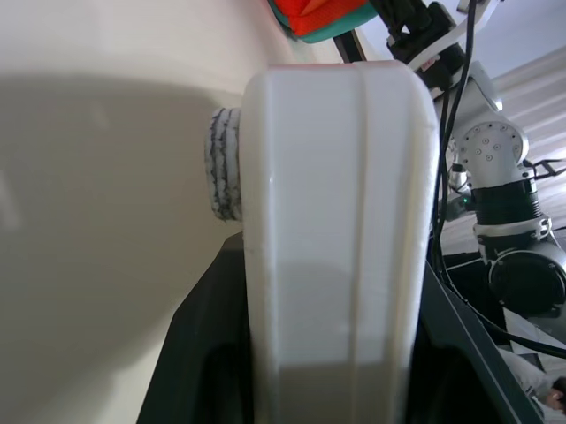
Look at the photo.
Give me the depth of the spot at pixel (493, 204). About 13.5 inches.
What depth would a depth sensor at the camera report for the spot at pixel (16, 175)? About 3.5 inches.
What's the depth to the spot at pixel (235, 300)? About 2.5 inches.
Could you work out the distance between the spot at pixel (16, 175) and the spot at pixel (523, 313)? About 16.2 inches.
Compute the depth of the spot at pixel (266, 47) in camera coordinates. About 10.4 inches.
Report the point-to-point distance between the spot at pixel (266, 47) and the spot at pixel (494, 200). About 10.3 inches.
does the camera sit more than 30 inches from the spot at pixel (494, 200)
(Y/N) N.
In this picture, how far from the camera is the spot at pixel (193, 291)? About 2.7 inches.
